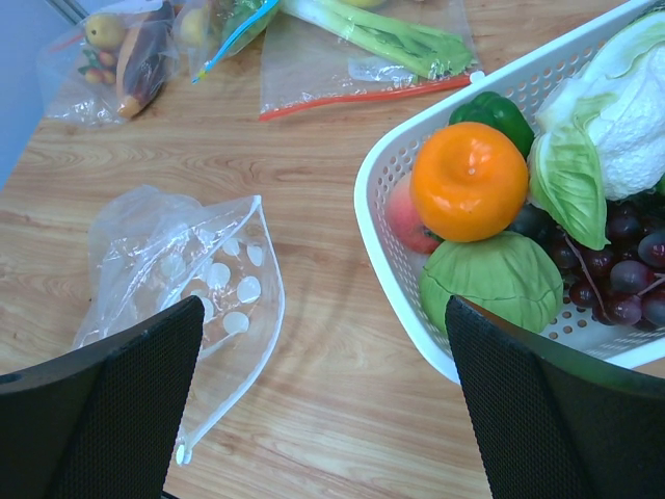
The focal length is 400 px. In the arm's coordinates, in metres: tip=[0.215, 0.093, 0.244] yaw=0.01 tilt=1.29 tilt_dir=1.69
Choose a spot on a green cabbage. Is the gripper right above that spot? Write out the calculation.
Green cabbage: pixel (488, 279)
Where the gripper would land: (419, 371)
Error right in the picture ≈ 0.064 m
Error up in the picture ≈ 0.046 m
Picture right, in the arm's axes = (cos(yaw), sin(yaw)) = (cos(0.01), sin(0.01)) = (1.000, 0.010)
Picture up, in the arm's axes = (-sin(yaw), cos(yaw)) = (-0.010, 1.000)
Move = error right · picture right + error up · picture up = 0.064 · (1.000, 0.010) + 0.046 · (-0.010, 1.000) = (0.064, 0.047) m
New position = tip + move = (0.215, 0.093) + (0.064, 0.047) = (0.279, 0.140) m
Distance to move = √(0.064² + 0.047²) = 0.079 m
Lined up (within 0.02 m)? 0.079 ≥ 0.02, so no
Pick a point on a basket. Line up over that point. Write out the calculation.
Basket: pixel (374, 229)
Where the gripper would land: (419, 371)
Error right in the picture ≈ -0.014 m
Error up in the picture ≈ 0.102 m
Picture right, in the arm's axes = (cos(yaw), sin(yaw)) = (cos(0.01), sin(0.01)) = (1.000, 0.010)
Picture up, in the arm's axes = (-sin(yaw), cos(yaw)) = (-0.010, 1.000)
Move = error right · picture right + error up · picture up = -0.014 · (1.000, 0.010) + 0.102 · (-0.010, 1.000) = (-0.015, 0.102) m
New position = tip + move = (0.215, 0.093) + (-0.015, 0.102) = (0.200, 0.195) m
Distance to move = √((-0.015)² + 0.102²) = 0.103 m
Already lined up (within 0.02 m)? 0.103 ≥ 0.02, so no
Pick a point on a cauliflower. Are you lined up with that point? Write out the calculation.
Cauliflower: pixel (623, 104)
Where the gripper would land: (419, 371)
Error right in the picture ≈ 0.145 m
Error up in the picture ≈ 0.119 m
Picture right, in the arm's axes = (cos(yaw), sin(yaw)) = (cos(0.01), sin(0.01)) = (1.000, 0.010)
Picture up, in the arm's axes = (-sin(yaw), cos(yaw)) = (-0.010, 1.000)
Move = error right · picture right + error up · picture up = 0.145 · (1.000, 0.010) + 0.119 · (-0.010, 1.000) = (0.144, 0.120) m
New position = tip + move = (0.215, 0.093) + (0.144, 0.120) = (0.359, 0.213) m
Distance to move = √(0.144² + 0.120²) = 0.187 m
Lined up (within 0.02 m)? 0.187 ≥ 0.02, so no
